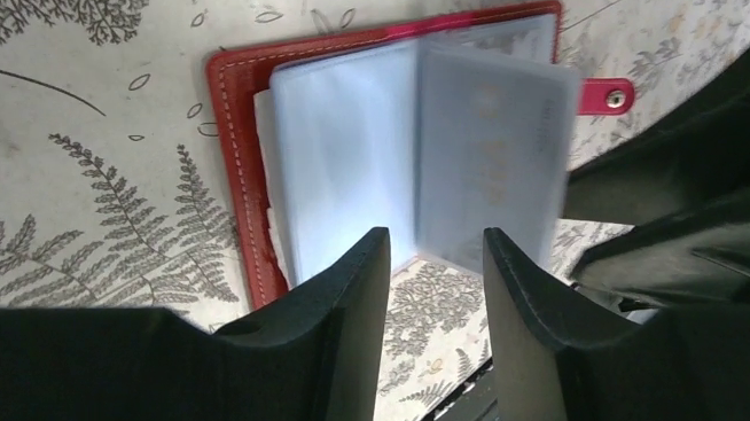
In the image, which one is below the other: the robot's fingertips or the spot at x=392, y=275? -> The spot at x=392, y=275.
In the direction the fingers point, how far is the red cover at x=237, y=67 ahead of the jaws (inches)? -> 1.1 in forward.
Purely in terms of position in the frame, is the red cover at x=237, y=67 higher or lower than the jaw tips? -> Higher.
